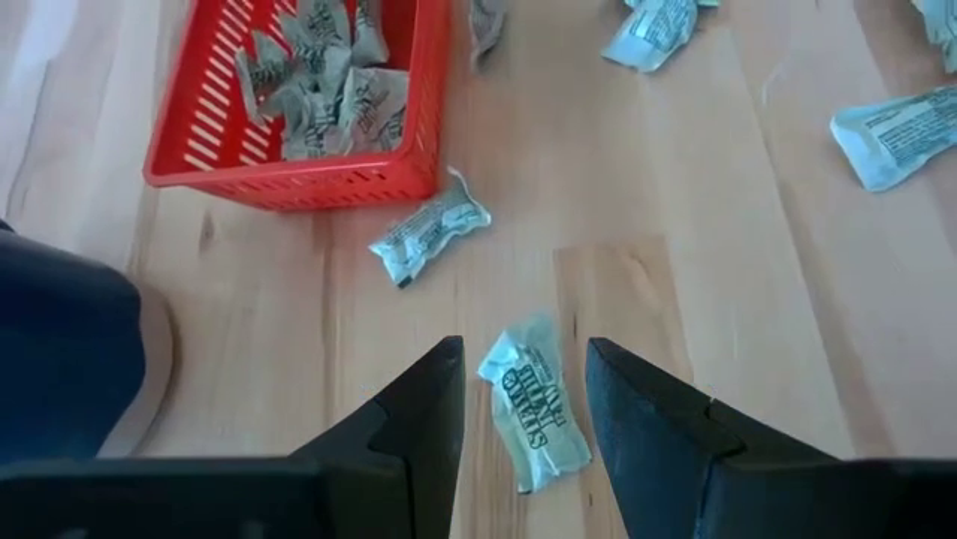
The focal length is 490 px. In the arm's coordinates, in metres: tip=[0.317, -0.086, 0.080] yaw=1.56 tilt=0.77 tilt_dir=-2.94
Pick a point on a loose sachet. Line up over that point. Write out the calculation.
Loose sachet: pixel (527, 404)
Spot straight below the gripper: (551, 403)
Gap right in the image ≈ -0.009 m
Gap up in the image ≈ -0.001 m
Image right, in the arm's axes = (cos(yaw), sin(yaw)) = (cos(1.56), sin(1.56)) = (0.011, 1.000)
Image up, in the arm's axes = (-sin(yaw), cos(yaw)) = (-1.000, 0.011)
Move = gap right * image right + gap up * image up = -0.009 * (0.011, 1.000) + (-0.001) * (-1.000, 0.011) = (0.001, -0.009) m
Goal = tip + move = (0.317, -0.086) + (0.001, -0.009) = (0.318, -0.095) m
Distance to move = sqrt(0.001^2 + (-0.009)^2) = 0.009 m
Lined up to begin with (within 0.02 m)? 0.009 < 0.02, so yes
